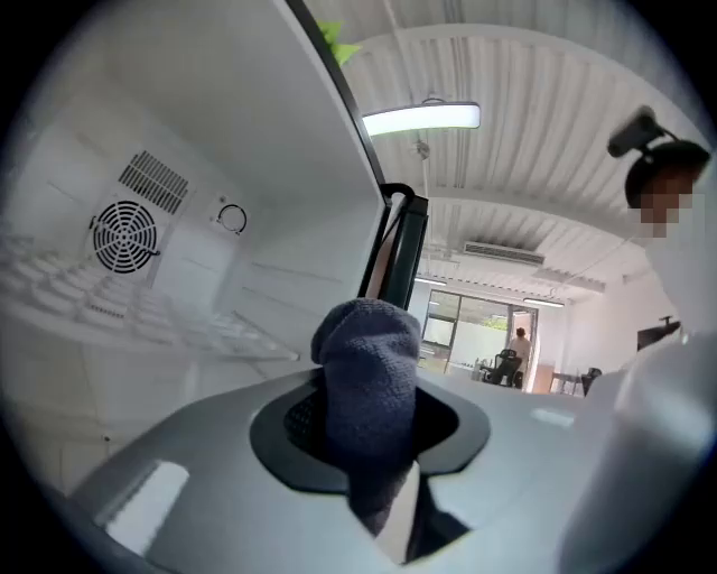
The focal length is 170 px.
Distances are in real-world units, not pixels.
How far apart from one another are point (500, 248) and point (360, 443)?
325.7 cm

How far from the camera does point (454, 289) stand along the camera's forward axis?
4.193m

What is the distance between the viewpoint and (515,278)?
9.982 feet

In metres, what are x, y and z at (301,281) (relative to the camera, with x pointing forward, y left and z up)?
(0.182, 0.066, 0.003)

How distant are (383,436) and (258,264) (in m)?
0.239

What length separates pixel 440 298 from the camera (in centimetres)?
431.2

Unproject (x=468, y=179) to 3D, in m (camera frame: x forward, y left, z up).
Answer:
(1.656, -1.278, 1.258)

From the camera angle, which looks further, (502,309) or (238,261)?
(502,309)

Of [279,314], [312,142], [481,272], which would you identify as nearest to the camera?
[312,142]

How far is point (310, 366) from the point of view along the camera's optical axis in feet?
0.489

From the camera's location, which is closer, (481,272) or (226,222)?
(226,222)

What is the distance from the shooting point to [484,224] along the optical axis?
2180mm

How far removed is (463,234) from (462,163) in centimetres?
135.9

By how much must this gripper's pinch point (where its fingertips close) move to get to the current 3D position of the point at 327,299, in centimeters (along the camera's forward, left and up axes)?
(5.5, 4.2, 3.9)

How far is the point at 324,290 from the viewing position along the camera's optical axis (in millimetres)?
169

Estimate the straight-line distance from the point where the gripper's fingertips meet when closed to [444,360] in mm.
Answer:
4768

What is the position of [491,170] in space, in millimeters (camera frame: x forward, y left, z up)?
(1409, -1431, 1264)

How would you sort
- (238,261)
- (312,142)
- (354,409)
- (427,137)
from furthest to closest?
1. (427,137)
2. (238,261)
3. (312,142)
4. (354,409)

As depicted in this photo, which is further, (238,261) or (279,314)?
(238,261)

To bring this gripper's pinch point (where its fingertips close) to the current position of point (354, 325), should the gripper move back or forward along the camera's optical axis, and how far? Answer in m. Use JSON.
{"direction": "back", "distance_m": 0.022}

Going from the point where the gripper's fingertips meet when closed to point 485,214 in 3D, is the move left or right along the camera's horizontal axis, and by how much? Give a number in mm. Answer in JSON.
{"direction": "right", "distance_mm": 1732}

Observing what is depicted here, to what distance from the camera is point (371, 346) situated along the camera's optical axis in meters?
0.080

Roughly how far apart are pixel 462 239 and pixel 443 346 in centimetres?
276.0

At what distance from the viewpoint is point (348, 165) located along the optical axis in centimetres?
14.1

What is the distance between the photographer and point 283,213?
22.3 centimetres

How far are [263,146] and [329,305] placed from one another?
175 mm

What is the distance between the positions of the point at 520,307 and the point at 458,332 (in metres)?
1.796
